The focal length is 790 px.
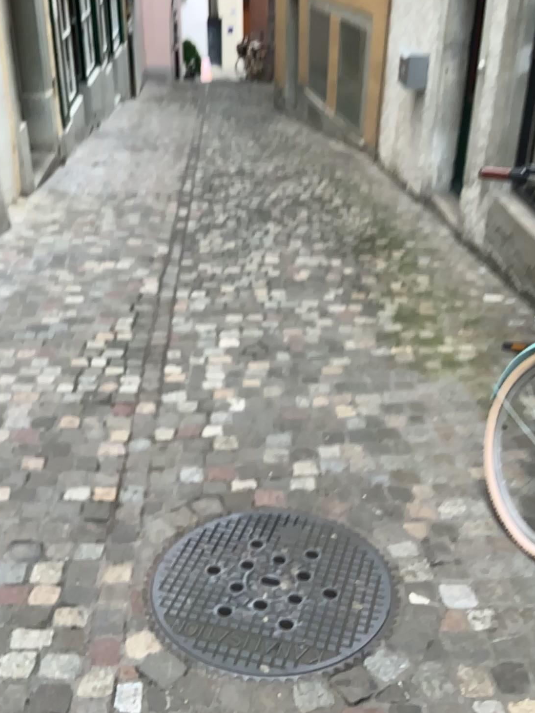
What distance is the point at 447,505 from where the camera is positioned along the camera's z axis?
264 centimetres

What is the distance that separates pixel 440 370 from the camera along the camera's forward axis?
3609mm

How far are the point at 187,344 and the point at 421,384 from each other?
1150 millimetres

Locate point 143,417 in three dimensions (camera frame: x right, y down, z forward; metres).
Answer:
(-0.50, 0.25, 3.18)

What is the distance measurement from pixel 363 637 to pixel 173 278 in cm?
300

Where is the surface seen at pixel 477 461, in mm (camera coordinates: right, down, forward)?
(744, 374, 2866)

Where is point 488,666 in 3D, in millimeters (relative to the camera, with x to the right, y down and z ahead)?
(543, 764, 2012)

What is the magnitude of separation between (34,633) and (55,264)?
3.18 meters

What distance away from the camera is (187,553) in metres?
2.43

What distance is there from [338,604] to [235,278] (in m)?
2.82

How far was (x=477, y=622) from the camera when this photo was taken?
2.15 metres

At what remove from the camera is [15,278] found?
15.4 feet

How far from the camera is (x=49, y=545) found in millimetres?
2444

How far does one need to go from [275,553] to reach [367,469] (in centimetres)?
58

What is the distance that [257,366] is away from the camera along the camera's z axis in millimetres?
3648

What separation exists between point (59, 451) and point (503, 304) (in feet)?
8.33

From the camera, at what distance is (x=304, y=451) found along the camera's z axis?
9.80 feet

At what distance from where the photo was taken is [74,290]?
4529mm
